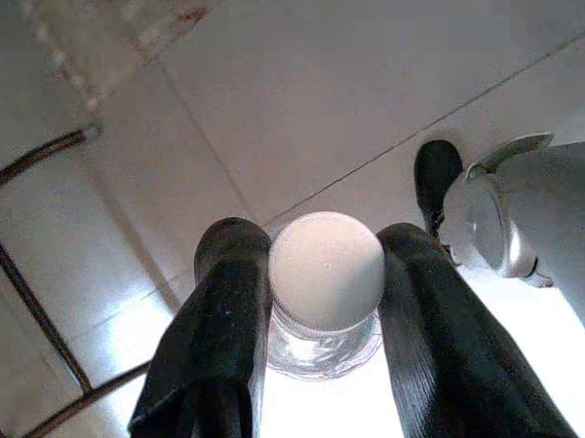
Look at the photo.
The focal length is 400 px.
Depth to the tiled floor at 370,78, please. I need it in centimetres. 59.5
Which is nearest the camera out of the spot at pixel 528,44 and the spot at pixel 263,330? spot at pixel 263,330
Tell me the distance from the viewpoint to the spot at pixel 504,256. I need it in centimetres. 25.1
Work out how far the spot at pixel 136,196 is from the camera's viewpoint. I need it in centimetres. 68.9
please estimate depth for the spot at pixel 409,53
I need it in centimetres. 58.0
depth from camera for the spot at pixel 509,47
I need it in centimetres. 55.8
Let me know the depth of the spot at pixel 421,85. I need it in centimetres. 58.5
